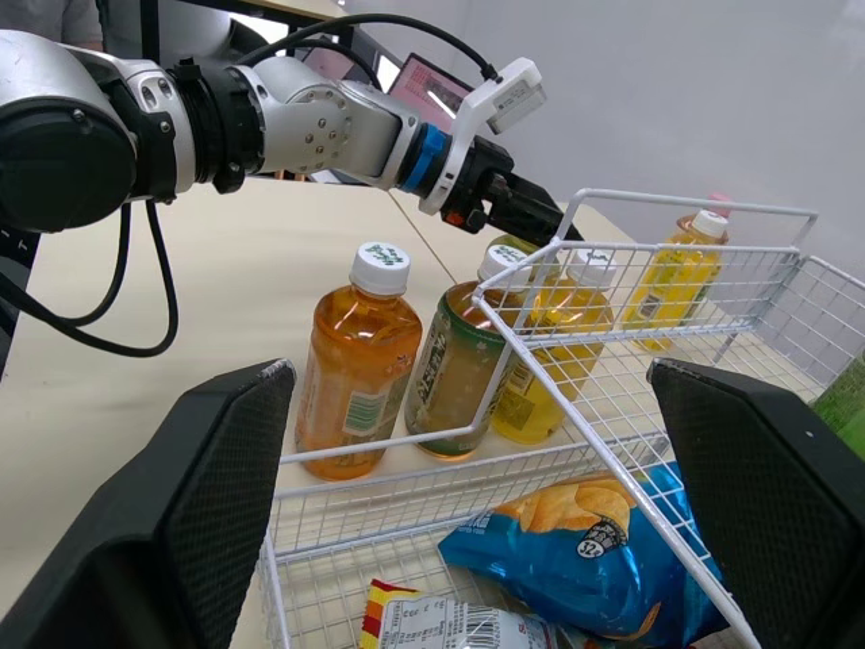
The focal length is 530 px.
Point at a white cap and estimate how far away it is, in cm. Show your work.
Location: (380, 269)
Endpoints: (353, 263), (409, 274)
Size in the image = sqrt((409 - 353)**2 + (274 - 263)**2) = 57 px
Actual size ~ 2.9 cm
Distance from the camera = focal length * actual size / size in the image = 530 * 2.9 / 57 = 27.0 cm
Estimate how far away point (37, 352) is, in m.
0.350
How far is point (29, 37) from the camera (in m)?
0.206
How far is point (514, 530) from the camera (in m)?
0.262
